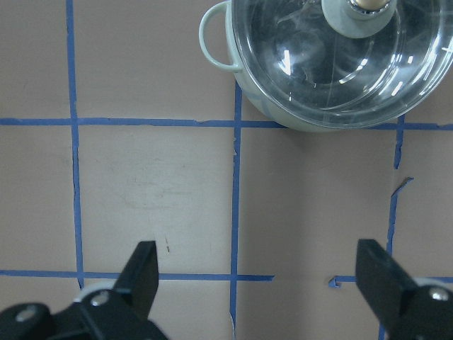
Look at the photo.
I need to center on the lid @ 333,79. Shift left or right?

right

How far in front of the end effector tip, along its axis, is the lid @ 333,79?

28 centimetres

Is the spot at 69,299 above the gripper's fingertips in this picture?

no

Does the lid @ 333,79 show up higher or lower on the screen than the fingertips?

higher

